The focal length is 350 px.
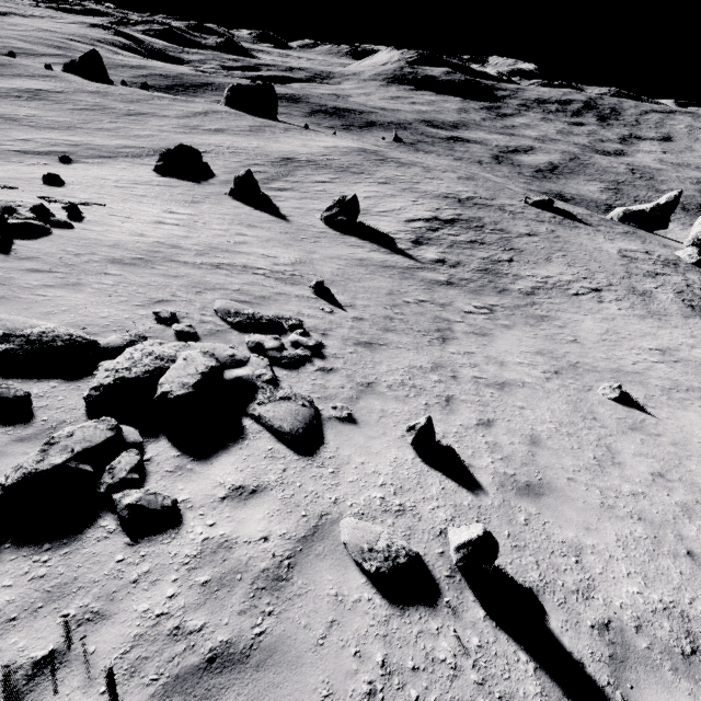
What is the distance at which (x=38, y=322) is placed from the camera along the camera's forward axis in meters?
6.92

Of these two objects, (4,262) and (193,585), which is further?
(4,262)

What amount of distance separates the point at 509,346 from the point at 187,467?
12.4 meters

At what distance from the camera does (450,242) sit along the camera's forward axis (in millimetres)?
26109

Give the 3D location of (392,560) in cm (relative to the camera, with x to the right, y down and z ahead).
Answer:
(54, 271, 453)

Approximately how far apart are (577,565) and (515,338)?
10437 millimetres

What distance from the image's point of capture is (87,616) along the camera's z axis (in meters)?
3.36

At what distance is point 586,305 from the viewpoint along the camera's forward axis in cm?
2036

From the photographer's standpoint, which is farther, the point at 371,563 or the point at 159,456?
the point at 159,456

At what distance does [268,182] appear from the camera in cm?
3416

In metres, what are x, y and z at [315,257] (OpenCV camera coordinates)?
(-1.78, -4.78, 18.11)

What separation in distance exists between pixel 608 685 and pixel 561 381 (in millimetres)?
9327

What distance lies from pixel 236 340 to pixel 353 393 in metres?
3.33

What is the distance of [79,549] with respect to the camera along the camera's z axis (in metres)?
3.83

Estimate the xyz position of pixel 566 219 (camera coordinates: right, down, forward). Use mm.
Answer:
(23627, -14296, 38281)

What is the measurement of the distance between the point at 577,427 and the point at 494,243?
2141 cm

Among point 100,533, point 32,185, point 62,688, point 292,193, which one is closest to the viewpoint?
point 62,688

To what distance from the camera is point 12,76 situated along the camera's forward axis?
72.4 meters

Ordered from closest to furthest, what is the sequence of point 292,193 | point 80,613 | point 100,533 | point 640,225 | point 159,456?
1. point 80,613
2. point 100,533
3. point 159,456
4. point 292,193
5. point 640,225

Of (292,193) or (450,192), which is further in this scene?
(450,192)

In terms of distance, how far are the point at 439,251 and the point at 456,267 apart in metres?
2.70

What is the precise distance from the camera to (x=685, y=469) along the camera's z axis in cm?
879

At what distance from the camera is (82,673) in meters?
3.02
